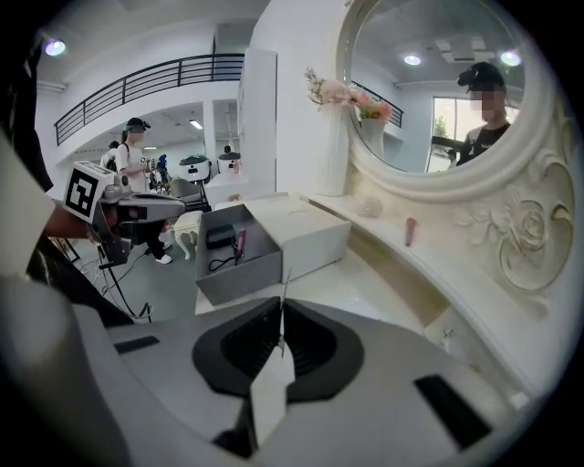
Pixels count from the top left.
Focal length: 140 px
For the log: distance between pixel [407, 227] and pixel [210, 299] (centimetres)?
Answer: 33.8 cm
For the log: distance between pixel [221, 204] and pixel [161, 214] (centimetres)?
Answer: 42.7 cm
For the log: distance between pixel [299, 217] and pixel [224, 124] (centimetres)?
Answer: 392.5 cm
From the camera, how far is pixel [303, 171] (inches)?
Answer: 25.7 in
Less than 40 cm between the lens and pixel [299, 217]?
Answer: yes
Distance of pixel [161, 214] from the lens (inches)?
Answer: 6.6 in
